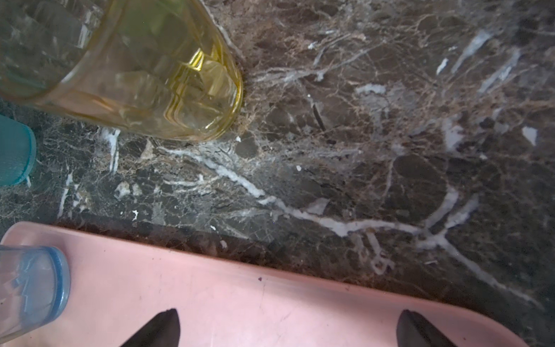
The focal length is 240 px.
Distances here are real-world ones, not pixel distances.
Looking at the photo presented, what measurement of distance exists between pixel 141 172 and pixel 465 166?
211 millimetres

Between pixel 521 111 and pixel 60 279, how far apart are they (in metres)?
0.317

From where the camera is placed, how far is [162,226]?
0.175 metres

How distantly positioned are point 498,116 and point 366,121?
0.197ft

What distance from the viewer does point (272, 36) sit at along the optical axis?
16.4cm

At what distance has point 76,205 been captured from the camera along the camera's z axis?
212 millimetres

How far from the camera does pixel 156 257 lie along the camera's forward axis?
169 mm

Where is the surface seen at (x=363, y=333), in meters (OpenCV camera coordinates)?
(0.044, 0.076, 0.115)

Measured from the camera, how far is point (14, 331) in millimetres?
167

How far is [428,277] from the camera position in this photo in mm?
112

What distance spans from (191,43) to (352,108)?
0.087 meters

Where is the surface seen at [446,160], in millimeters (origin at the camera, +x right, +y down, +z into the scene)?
(84, -6, 117)

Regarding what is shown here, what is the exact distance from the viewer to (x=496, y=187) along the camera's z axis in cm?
10.8

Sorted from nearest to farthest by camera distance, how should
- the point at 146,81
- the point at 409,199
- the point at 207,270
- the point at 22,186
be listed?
the point at 146,81
the point at 409,199
the point at 207,270
the point at 22,186

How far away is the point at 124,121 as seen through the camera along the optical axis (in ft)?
0.361

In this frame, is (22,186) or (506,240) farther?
(22,186)

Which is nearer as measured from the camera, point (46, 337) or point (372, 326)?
point (372, 326)

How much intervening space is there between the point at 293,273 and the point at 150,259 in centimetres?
11.0

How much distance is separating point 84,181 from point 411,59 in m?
0.260

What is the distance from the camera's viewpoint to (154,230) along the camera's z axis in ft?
0.580

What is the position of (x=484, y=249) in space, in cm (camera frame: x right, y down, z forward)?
(9.6, 3.3, 10.5)

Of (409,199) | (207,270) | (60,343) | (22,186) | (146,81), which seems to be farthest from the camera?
(22,186)

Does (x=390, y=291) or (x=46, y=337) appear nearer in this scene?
(x=390, y=291)
